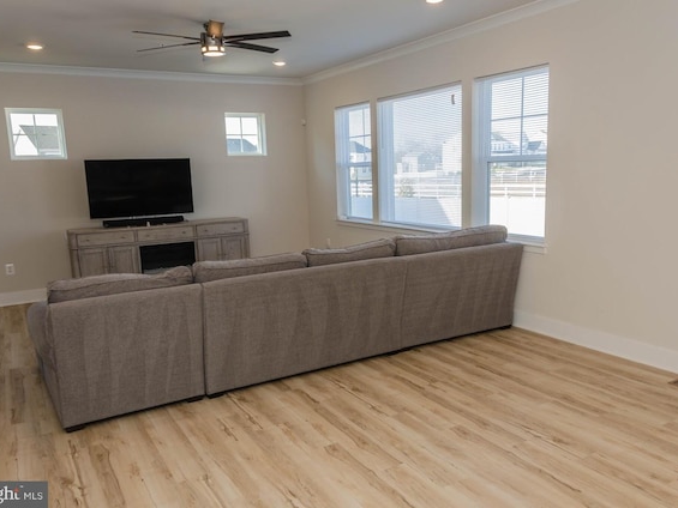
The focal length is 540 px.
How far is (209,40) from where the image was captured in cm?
416

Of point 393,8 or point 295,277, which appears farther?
point 393,8

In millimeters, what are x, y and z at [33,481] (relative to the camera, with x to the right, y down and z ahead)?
(-1396, 1038, 2473)

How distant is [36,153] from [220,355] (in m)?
4.21

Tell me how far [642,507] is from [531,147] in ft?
9.73

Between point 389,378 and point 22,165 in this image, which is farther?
point 22,165

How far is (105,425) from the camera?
301cm

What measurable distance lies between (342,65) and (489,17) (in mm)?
2296

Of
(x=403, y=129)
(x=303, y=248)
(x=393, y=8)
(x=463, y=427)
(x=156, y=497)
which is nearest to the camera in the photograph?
(x=156, y=497)

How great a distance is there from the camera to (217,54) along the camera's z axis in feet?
14.0

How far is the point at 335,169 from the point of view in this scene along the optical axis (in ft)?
22.8

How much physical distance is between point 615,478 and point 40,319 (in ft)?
9.83

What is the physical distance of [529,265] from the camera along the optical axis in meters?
4.40

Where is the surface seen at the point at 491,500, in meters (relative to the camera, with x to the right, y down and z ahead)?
(0.63, 1.01, 2.19)

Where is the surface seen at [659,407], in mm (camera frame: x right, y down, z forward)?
(1784, 859, 2949)

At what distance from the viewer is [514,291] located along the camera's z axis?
14.6 feet

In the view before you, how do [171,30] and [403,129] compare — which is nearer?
[171,30]

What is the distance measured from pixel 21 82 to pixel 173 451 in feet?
16.2

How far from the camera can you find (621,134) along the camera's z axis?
143 inches

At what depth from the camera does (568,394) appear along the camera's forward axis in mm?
3175

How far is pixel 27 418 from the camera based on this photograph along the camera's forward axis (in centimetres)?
313

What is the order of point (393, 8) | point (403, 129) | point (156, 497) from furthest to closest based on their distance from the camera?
point (403, 129) > point (393, 8) > point (156, 497)

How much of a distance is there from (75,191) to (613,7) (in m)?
5.59
